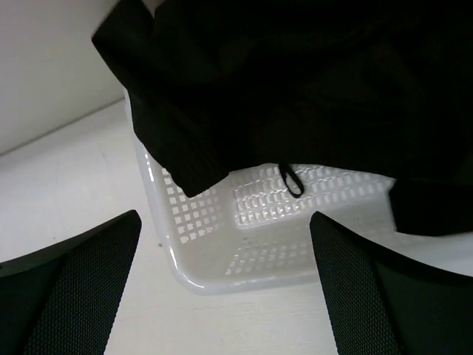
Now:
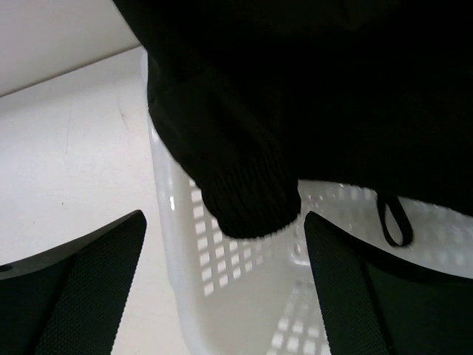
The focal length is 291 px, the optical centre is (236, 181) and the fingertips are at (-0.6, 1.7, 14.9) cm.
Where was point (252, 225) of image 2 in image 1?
[201, 182]
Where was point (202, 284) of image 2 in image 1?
[178, 235]
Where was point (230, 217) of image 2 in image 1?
[189, 179]
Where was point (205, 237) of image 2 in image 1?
[176, 207]
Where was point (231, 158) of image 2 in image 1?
[186, 145]
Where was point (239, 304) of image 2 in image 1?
[206, 251]
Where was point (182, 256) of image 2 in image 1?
[163, 217]
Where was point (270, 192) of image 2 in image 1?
[209, 161]
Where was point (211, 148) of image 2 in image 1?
[174, 140]
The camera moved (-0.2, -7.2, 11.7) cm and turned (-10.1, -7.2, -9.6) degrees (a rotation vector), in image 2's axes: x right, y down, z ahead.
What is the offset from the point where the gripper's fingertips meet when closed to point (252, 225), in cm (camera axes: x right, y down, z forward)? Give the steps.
Match in image 1: (201, 182)
Lens distortion: small
Corrected for the turn = (201, 182) rotated by (10.1, 7.2, 9.6) degrees = (242, 128)
Shift in y = 128 - 225 = -97 px
Pixels from centre = 128 - 181 = -53 px
Depth = (focal length * move down - pixels from centre * move ahead) / shift = (291 * (-7.2) - (-53) * 11.7) / (-97) = (-2095.2 - (-620.1)) / (-97) = -1475.1 / (-97) = 15.2 cm
Right of the camera = (x - centre x) * depth / focal length = (252 - 236) * 15.2 / 291 = 0.8 cm
Down from the camera = (y - centre y) * depth / focal length = (225 - 181) * 15.2 / 291 = 2.3 cm
Offset = (right, down, depth) - fingertips = (0.8, 2.3, 15.2) - (-0.6, 1.7, 14.9) = (1.4, 0.6, 0.3) cm
Is that point where the fingertips would close? yes
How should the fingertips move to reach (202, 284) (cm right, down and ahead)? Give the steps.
Match in image 1: (178, 235)
Lens distortion: small
Corrected for the turn = (178, 235) rotated by (10.1, 7.2, 9.6) degrees = (212, 176)
Shift in y = 176 - 284 = -108 px
Pixels from centre = 176 - 181 = -5 px
Depth = (focal length * move down - pixels from centre * move ahead) / shift = (291 * (-7.2) - (-5) * 11.7) / (-108) = (-2095.2 - (-58.5)) / (-108) = -2036.7 / (-108) = 18.9 cm
Right of the camera = (x - centre x) * depth / focal length = (202 - 236) * 18.9 / 291 = -2.2 cm
Down from the camera = (y - centre y) * depth / focal length = (284 - 181) * 18.9 / 291 = 6.7 cm
Offset = (right, down, depth) - fingertips = (-2.2, 6.7, 18.9) - (-0.6, 1.7, 14.9) = (-1.6, 5.0, 4.0) cm
Is that point where the fingertips would close? no
